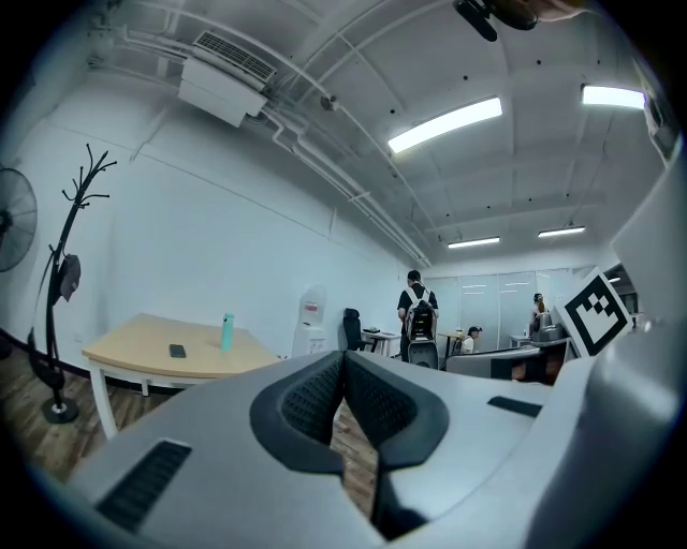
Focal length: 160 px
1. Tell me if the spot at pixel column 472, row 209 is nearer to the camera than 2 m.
No.
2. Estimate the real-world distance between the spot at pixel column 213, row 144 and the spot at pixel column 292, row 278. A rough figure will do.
Approximately 2.1 m.
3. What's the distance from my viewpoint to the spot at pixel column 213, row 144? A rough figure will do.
Approximately 1.4 m.
